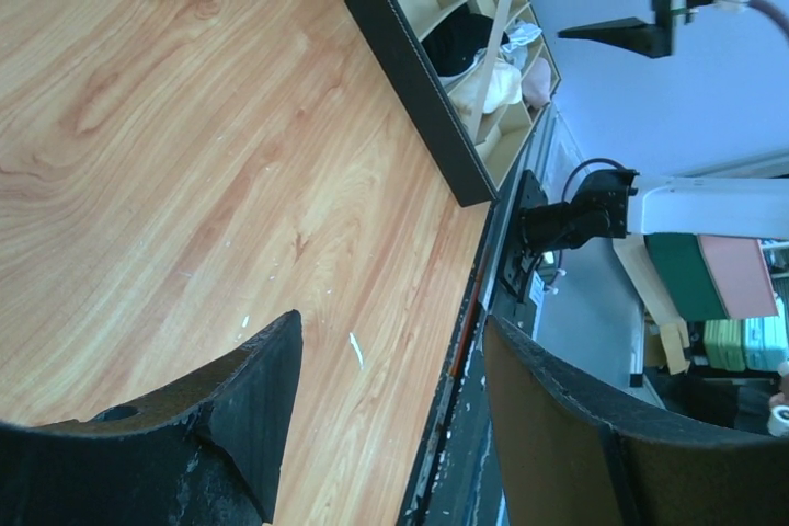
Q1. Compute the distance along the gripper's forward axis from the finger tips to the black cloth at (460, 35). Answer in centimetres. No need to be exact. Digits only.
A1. 43

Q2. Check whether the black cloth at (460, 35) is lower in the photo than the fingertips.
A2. no

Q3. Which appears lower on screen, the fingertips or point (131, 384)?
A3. point (131, 384)

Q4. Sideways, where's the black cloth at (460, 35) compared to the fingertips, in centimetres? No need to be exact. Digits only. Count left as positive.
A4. -7

